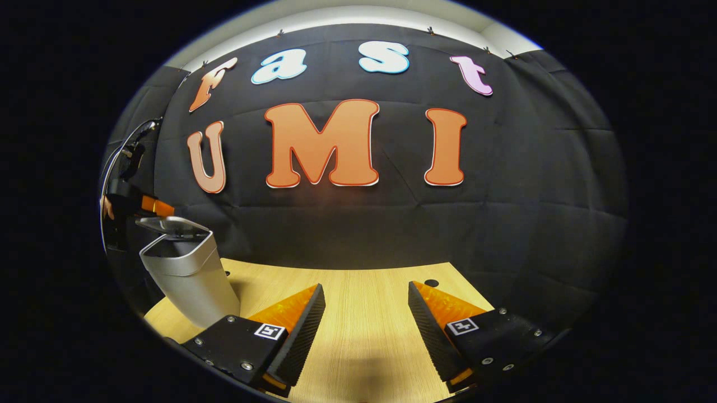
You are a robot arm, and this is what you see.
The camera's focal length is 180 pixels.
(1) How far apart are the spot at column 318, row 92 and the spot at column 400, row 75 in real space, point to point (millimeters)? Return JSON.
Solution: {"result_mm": 267}
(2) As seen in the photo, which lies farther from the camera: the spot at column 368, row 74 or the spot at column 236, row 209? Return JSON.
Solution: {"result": "spot at column 236, row 209"}
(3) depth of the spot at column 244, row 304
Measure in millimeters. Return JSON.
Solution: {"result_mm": 378}
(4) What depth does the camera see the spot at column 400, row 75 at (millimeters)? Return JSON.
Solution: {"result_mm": 412}
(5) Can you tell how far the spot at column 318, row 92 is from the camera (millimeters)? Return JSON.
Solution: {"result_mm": 427}
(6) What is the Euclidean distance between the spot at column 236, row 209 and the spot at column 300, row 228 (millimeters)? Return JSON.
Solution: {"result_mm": 256}
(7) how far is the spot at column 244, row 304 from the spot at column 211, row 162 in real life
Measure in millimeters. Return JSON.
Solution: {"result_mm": 551}
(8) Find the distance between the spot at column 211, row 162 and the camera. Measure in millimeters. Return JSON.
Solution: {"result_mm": 461}
